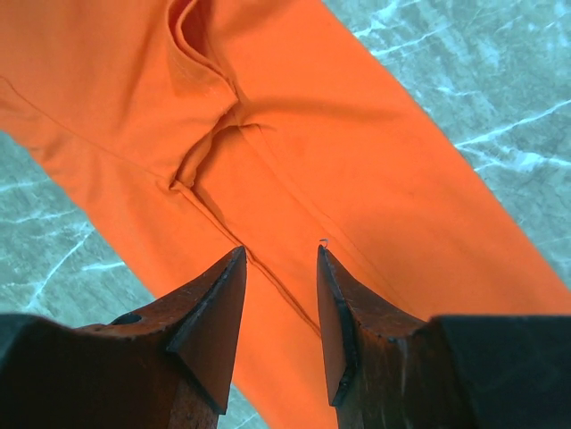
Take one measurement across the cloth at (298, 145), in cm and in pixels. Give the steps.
Actual size ≈ 24.4 cm
Edges: (145, 284), (384, 68)
Size in pixels = √((384 - 145)² + (284 - 68)²) = 322 px
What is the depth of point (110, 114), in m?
0.247
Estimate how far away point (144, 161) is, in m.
0.249
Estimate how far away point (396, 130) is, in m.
0.243
